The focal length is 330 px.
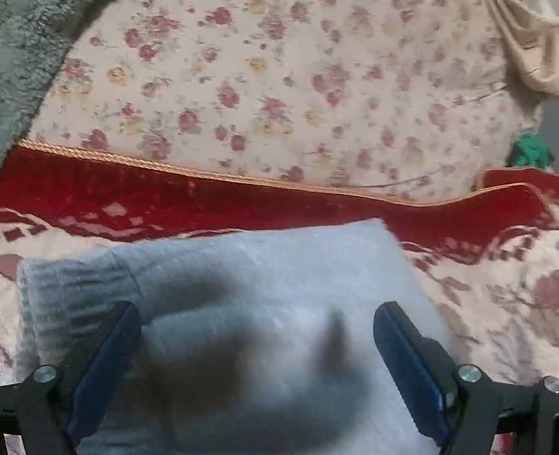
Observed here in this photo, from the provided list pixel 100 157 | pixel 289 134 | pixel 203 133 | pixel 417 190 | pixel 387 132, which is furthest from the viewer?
pixel 417 190

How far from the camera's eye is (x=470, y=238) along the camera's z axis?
54.5 centimetres

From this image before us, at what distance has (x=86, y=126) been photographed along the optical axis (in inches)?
12.51

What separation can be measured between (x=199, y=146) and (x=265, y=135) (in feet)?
0.29

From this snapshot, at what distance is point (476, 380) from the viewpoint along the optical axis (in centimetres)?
6.9

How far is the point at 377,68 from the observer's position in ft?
1.51

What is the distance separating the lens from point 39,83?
26.5cm

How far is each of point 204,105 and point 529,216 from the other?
2.048 ft

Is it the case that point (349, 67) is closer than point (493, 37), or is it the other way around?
point (349, 67)

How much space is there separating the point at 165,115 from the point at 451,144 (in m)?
0.51

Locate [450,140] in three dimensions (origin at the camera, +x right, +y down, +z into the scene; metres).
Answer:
(0.332, -0.162, 0.554)

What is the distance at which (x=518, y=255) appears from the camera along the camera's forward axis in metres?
0.49

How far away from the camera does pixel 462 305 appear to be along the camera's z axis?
0.39 metres

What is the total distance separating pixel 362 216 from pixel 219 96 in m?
0.27

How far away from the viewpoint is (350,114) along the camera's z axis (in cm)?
45.3

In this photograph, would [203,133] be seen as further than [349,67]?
No

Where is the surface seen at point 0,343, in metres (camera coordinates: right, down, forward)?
(-0.204, 0.090, 0.165)
